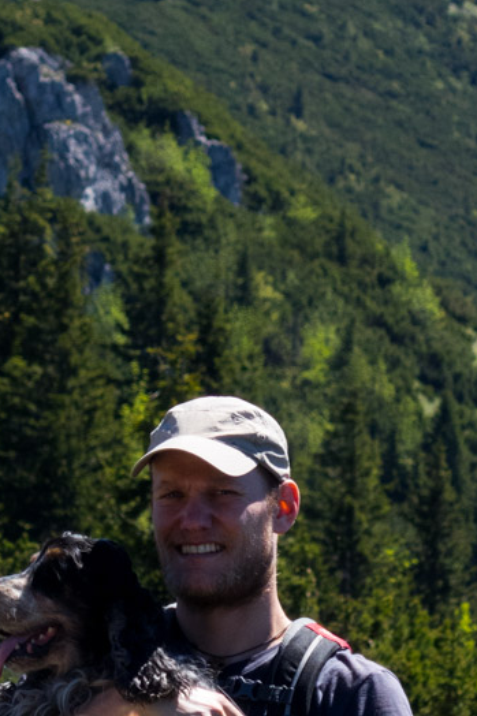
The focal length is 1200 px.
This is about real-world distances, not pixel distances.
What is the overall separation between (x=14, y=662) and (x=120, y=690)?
0.40 metres

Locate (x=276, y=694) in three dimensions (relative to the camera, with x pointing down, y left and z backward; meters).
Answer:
(0.89, -0.10, -3.15)

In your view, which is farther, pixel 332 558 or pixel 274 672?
pixel 332 558

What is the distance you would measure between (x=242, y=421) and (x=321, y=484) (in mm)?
48054

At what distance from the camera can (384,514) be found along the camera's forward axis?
155 ft

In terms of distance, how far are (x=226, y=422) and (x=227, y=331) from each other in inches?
1257

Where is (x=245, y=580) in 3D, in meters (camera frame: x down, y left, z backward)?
(0.63, -0.02, -3.42)

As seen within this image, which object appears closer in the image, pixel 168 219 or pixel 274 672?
pixel 274 672

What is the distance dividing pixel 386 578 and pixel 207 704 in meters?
43.7

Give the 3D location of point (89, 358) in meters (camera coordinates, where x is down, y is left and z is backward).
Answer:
(0.06, 4.81, -40.00)

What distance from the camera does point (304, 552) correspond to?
26.7 metres

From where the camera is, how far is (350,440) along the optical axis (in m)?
46.6

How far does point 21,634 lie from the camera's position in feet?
10.8

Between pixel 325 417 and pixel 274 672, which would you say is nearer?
pixel 274 672

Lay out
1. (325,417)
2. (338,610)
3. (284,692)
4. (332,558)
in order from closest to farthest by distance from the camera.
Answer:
1. (284,692)
2. (338,610)
3. (332,558)
4. (325,417)

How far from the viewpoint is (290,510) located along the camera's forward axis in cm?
371

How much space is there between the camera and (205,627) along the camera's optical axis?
3.47m

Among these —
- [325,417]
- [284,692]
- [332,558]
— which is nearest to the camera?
[284,692]

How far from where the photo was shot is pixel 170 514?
3.50 meters

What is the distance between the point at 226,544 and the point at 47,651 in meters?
0.57

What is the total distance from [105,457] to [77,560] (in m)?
30.9

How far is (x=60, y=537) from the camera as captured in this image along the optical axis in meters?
3.26

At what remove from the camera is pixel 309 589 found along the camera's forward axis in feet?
79.6
